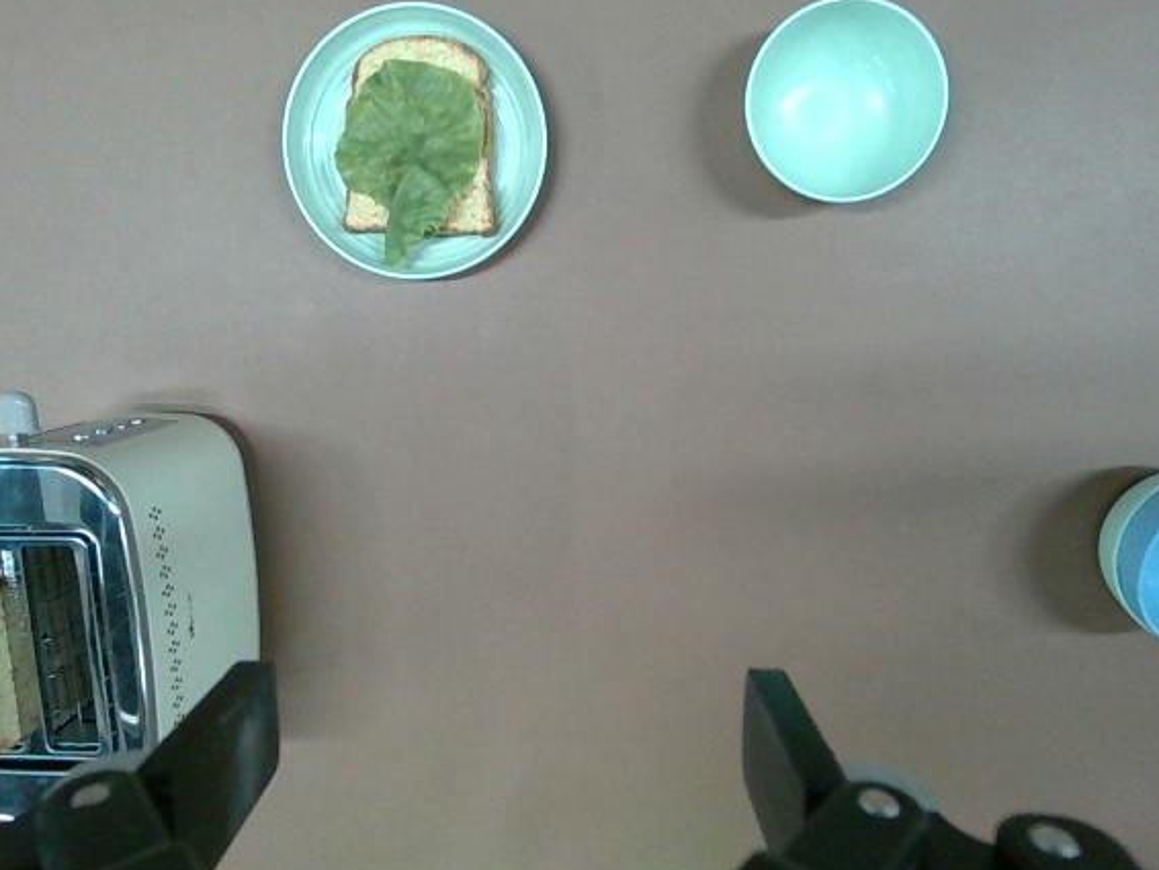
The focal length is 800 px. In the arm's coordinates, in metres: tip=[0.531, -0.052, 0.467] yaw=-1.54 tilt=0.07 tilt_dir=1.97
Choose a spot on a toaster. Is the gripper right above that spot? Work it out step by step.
Toaster: pixel (111, 525)
Where the gripper would land: (589, 422)
Error right in the picture ≈ -0.287 m
Error up in the picture ≈ -0.037 m
Picture right, in the arm's axes = (cos(yaw), sin(yaw)) = (cos(-1.54), sin(-1.54)) = (0.031, -1.000)
Picture up, in the arm's axes = (-sin(yaw), cos(yaw)) = (1.000, 0.031)
Move = error right × picture right + error up × picture up = -0.287 × (0.031, -1.000) + (-0.037) × (1.000, 0.031) = (-0.046, 0.286) m
New position = tip + move = (0.531, -0.052) + (-0.046, 0.286) = (0.485, 0.234) m
Distance to move = √((-0.046)² + 0.286²) = 0.290 m
Lined up (within 0.02 m)? 0.290 ≥ 0.02, so no
